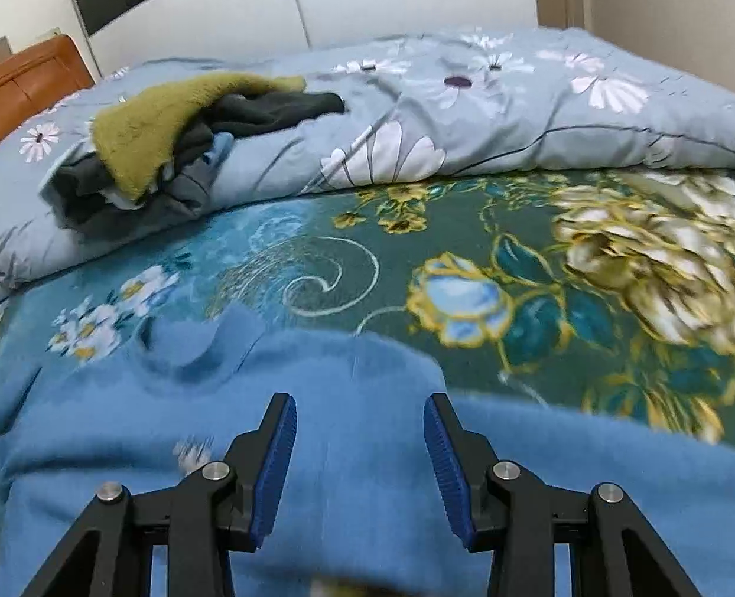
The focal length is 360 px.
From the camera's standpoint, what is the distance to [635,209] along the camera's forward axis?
0.27m

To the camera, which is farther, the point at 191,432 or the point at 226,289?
the point at 226,289

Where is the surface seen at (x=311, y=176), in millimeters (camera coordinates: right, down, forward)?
(-60, -131, 370)

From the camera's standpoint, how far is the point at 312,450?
16.9 centimetres

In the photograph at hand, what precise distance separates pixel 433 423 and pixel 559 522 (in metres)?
0.05

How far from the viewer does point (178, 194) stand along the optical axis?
14.12 inches

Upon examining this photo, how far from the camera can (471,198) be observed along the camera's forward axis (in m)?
0.32

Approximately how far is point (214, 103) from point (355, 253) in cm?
28.8

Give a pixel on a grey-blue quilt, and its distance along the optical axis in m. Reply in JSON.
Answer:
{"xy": [566, 117], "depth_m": 0.313}

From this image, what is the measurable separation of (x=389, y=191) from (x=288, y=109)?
0.650 feet

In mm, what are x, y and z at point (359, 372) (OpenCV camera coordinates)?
(-4, 42, 202)

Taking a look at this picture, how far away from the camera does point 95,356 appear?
293 mm

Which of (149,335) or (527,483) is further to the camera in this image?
(149,335)

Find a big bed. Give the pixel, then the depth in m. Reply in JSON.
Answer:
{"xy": [300, 270], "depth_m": 0.303}

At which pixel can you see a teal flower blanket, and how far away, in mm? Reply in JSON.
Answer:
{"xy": [625, 282], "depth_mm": 221}

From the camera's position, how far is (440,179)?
1.162 feet

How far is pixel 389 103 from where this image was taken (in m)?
0.39

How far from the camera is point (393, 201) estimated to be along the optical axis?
1.126ft

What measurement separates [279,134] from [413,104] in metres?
0.17
